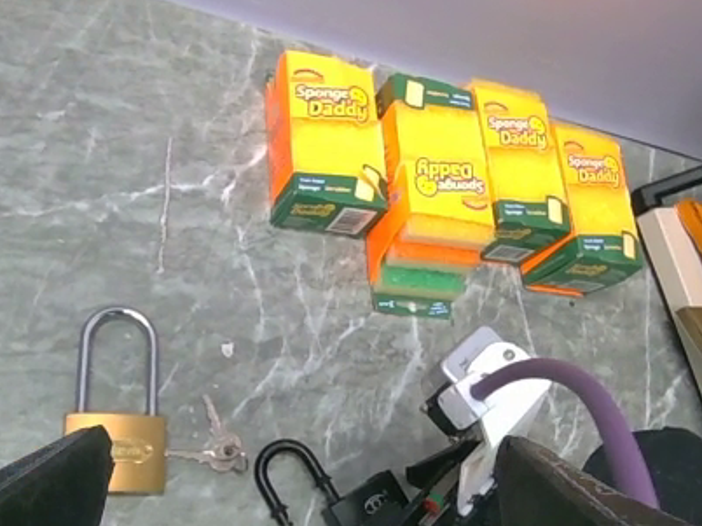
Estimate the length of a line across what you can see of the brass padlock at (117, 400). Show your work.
Real size ≈ 4.5 cm
Edges: (77, 400), (156, 400)
Apparent size = 156 − 77 = 79 px
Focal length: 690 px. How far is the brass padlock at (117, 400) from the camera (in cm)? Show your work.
Distance from the camera = focal length × real size ÷ apparent size = 690 × 4.5 ÷ 79 = 39.3 cm
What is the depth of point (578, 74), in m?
0.610
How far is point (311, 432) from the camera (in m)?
0.458
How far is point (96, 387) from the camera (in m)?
0.409
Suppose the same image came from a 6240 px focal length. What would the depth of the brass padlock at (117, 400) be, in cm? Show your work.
Distance from the camera = focal length × real size ÷ apparent size = 6240 × 4.5 ÷ 79 = 355.4 cm
